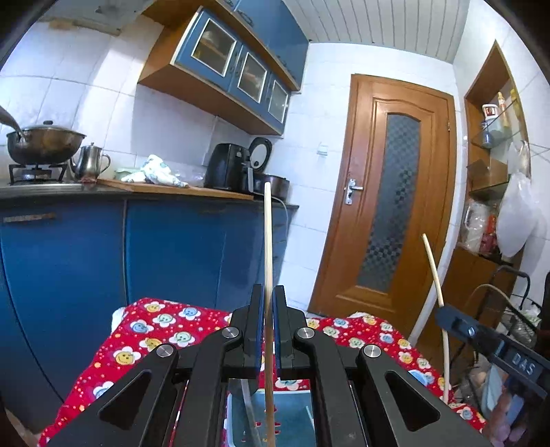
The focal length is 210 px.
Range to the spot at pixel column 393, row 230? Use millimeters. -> About 1274mm from the camera.
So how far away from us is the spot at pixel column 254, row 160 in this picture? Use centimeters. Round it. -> 148cm or so.
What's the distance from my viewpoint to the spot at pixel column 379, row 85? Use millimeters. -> Somewhere near 1159mm.
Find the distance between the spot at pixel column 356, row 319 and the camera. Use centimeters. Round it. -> 45cm.
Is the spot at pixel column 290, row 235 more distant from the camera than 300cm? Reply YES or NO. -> NO
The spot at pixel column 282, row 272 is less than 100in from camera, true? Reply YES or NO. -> YES
